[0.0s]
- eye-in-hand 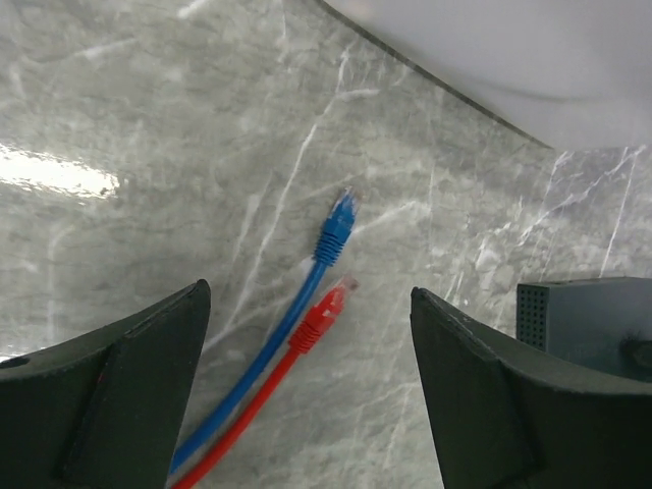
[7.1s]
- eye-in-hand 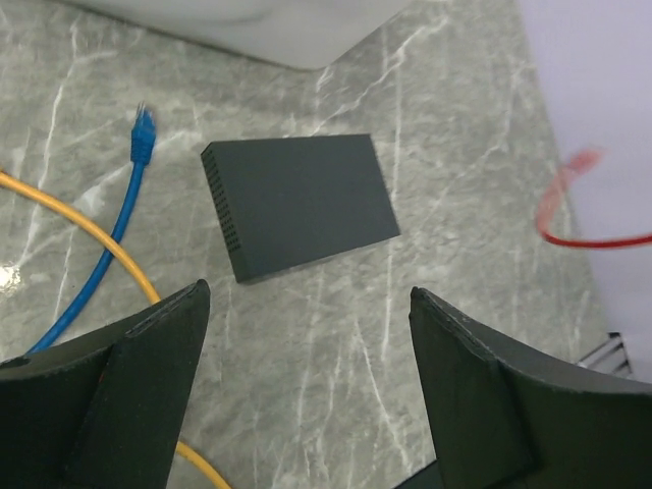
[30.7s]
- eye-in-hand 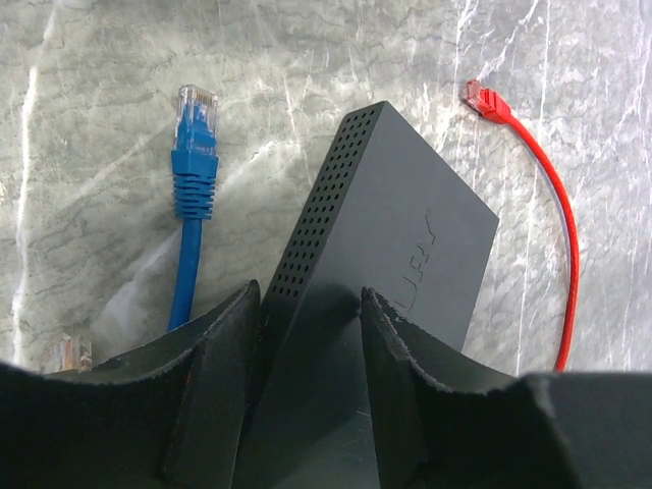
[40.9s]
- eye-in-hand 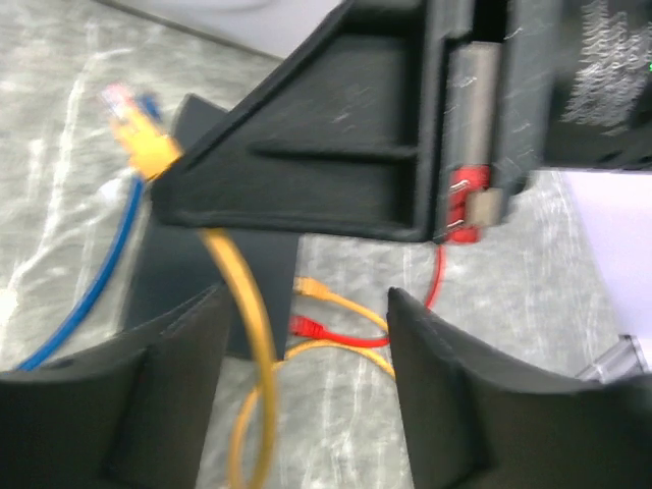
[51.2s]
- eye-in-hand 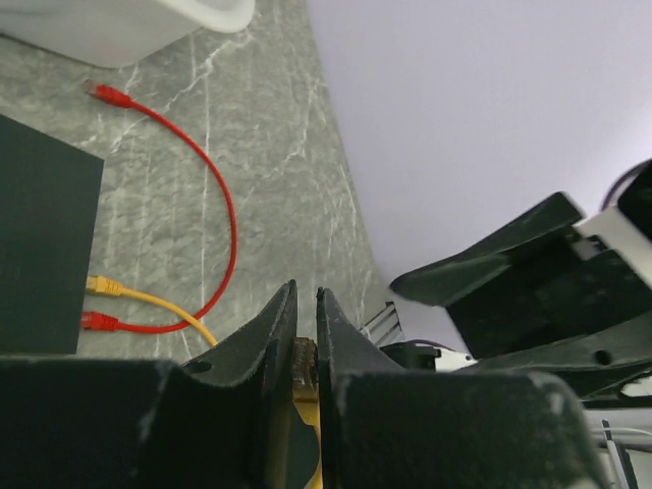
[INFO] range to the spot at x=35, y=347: 0.260 m
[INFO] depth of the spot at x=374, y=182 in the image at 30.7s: 0.157 m
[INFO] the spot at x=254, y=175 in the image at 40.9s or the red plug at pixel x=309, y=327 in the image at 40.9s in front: the spot at x=254, y=175 in the image at 40.9s
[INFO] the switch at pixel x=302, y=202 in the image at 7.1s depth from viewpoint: 0.311 m
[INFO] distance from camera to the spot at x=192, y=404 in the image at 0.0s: 0.181 m
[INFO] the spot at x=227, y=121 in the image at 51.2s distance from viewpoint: 0.523 m
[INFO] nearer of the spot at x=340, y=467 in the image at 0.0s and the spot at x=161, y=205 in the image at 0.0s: the spot at x=161, y=205 in the image at 0.0s
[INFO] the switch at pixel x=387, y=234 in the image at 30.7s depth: 0.163 m
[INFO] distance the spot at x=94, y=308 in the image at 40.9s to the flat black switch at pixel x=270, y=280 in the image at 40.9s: 0.102 m
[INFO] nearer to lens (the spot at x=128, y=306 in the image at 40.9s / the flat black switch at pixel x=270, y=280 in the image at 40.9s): the spot at x=128, y=306 in the image at 40.9s
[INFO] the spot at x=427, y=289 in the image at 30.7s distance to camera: 0.180 m
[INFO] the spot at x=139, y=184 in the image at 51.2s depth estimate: 0.385 m
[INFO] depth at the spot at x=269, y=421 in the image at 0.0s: 0.199 m
